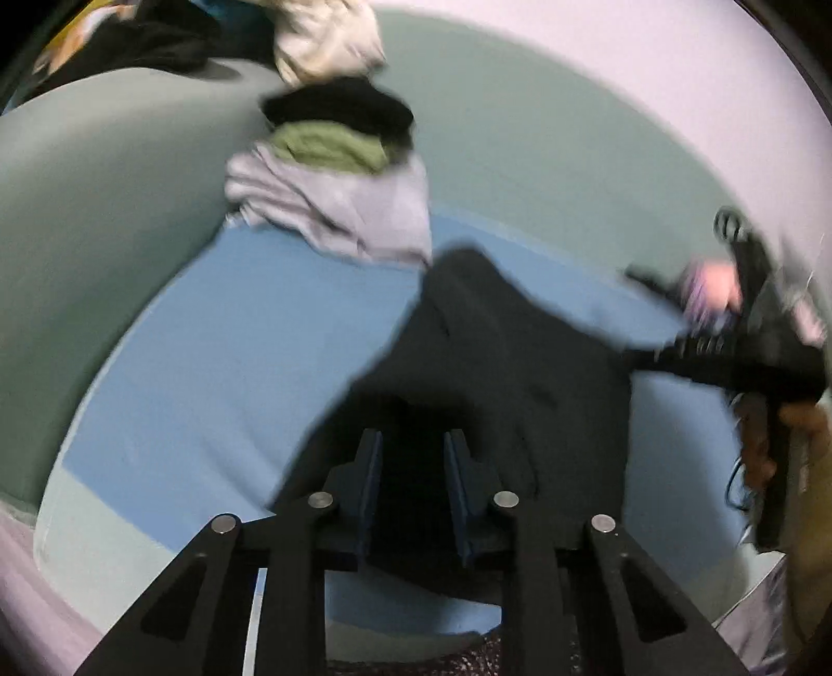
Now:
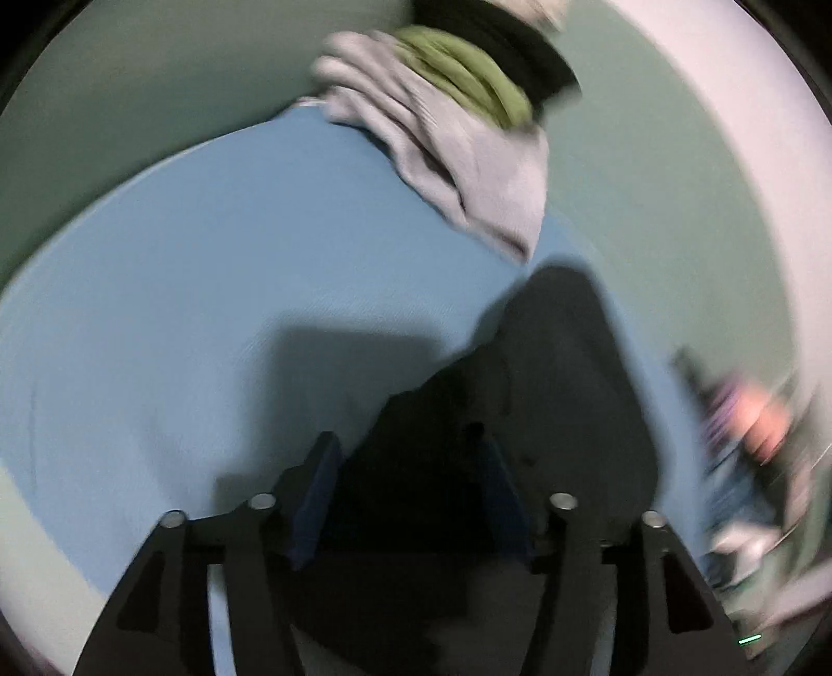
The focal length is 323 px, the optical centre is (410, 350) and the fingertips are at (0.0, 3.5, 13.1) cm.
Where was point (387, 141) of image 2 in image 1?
[294, 228]
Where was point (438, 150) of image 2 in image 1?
[329, 217]
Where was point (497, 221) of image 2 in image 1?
[393, 246]
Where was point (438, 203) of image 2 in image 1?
[346, 256]
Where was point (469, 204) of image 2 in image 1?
[367, 245]
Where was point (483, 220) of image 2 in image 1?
[383, 251]
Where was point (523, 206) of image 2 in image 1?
[408, 226]
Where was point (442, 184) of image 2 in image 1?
[344, 240]
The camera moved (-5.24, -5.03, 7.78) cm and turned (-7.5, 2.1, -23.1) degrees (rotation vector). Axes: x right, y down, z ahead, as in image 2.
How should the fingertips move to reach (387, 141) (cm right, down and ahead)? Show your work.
Match in image 1: (294, 228)
Lens distortion: too large to triangulate
Depth ≈ 24.7 cm
Right of the camera ≈ -2.1 cm
Down from the camera ≈ -18.9 cm
From the fingertips = (right, down, depth) − fingertips = (-2.1, -18.9, 24.7) − (0.0, 3.5, 13.1) = (-2.1, -22.4, 11.6) cm
Between the fingers? no
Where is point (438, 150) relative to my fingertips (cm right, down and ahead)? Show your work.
Match in image 1: (329, 217)
Lens distortion: too large to triangulate
Depth ≈ 23.9 cm
Right of the camera ≈ 2.4 cm
Down from the camera ≈ -17.3 cm
From the fingertips = (right, down, depth) − fingertips = (2.4, -17.3, 23.9) − (0.0, 3.5, 13.1) = (2.4, -20.8, 10.8) cm
Between the fingers? no
